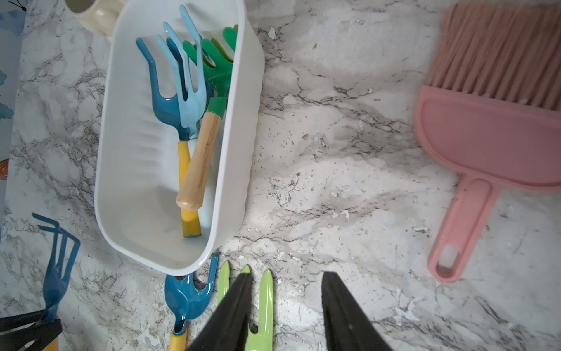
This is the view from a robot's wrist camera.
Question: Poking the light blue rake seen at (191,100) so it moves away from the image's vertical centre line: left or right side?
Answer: right

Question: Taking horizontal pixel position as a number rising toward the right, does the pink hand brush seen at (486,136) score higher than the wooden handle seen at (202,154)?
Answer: yes

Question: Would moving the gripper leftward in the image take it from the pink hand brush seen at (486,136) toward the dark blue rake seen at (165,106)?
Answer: yes

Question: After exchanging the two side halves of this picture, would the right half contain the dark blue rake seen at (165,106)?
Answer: yes

